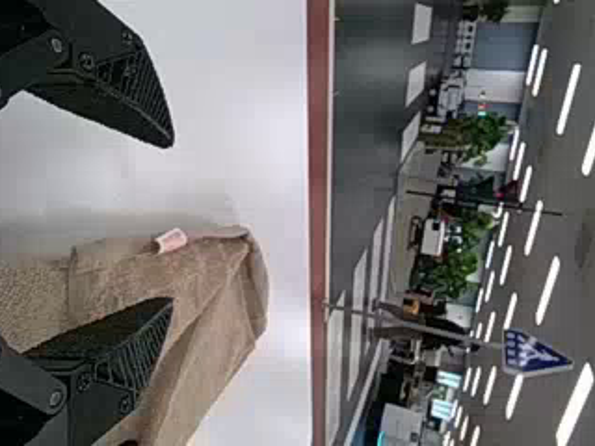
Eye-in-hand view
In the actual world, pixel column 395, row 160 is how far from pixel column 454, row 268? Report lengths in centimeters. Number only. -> 560.7
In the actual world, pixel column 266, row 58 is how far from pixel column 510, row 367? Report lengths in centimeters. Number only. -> 317.9
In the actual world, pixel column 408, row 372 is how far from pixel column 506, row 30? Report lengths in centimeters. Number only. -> 1049.0
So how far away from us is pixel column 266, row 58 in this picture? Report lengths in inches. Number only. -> 15.3
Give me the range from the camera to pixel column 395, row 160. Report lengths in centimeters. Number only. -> 610.0
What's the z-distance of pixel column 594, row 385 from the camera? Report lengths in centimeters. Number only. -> 393.4
